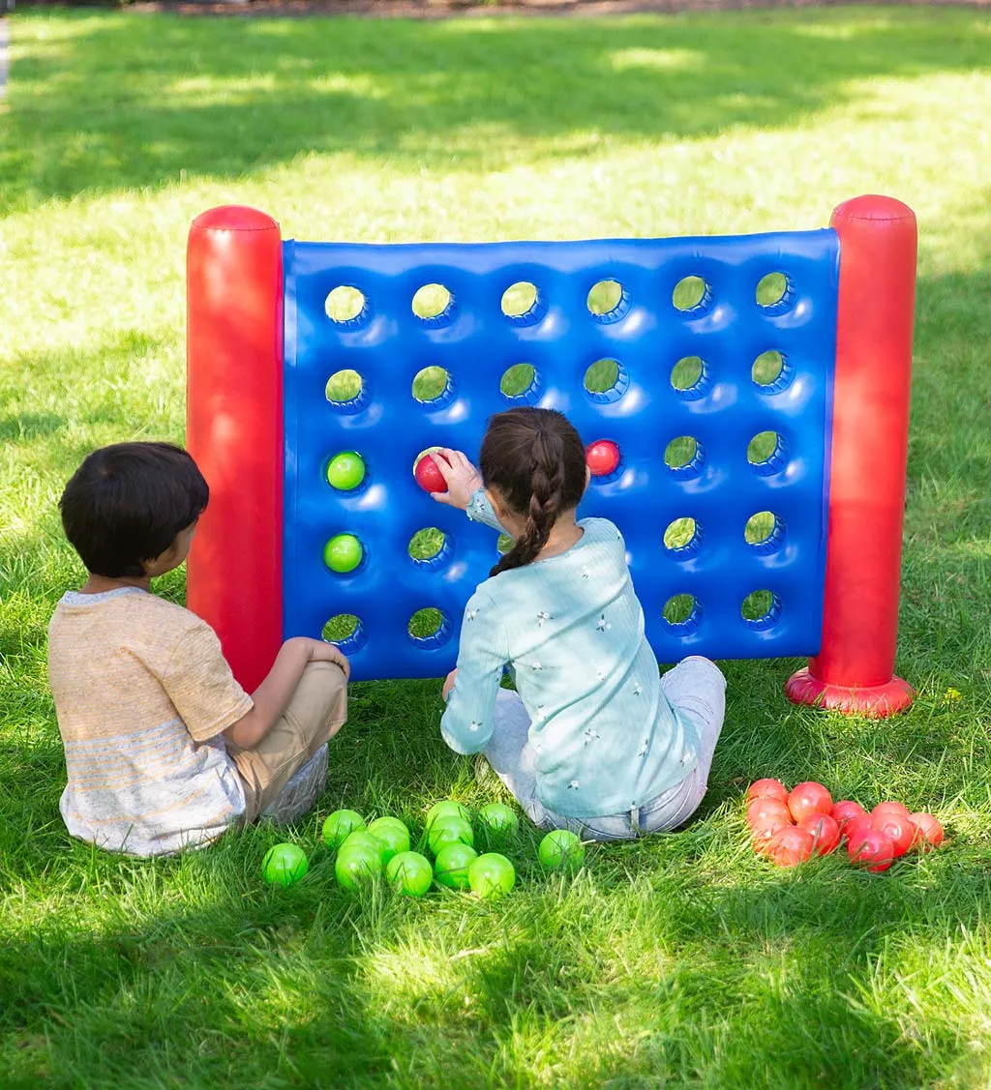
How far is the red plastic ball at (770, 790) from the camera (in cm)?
335.0
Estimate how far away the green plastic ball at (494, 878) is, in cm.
297.9
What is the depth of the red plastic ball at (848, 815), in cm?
327.3
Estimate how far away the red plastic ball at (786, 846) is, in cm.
313.3
